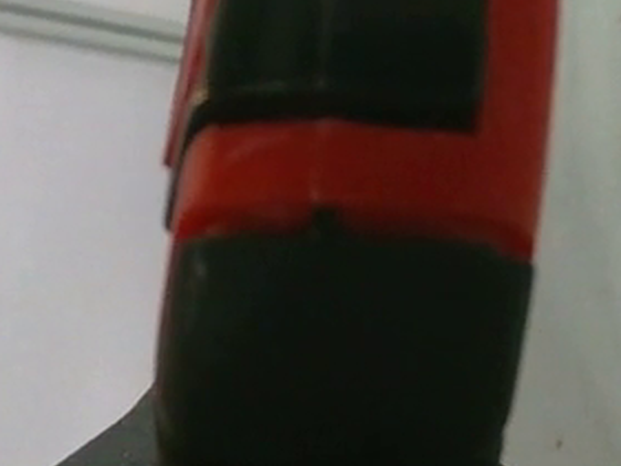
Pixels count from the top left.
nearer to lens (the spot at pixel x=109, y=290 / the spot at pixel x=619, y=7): The spot at pixel x=619, y=7
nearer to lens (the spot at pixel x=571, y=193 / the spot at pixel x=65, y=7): The spot at pixel x=571, y=193
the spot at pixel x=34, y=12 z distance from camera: 827 millimeters
